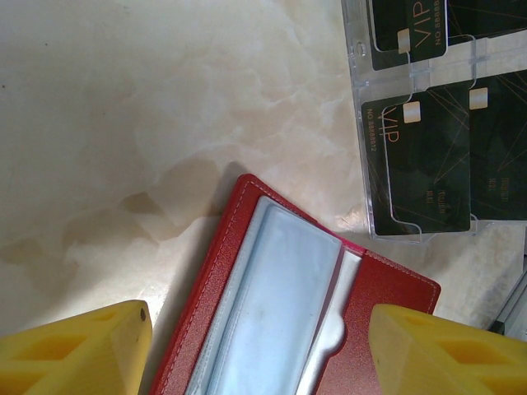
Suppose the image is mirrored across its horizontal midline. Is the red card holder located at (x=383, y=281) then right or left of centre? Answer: right
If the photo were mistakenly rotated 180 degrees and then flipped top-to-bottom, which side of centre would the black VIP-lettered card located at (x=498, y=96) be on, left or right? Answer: left
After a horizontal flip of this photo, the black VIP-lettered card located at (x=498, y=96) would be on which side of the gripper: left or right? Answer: left
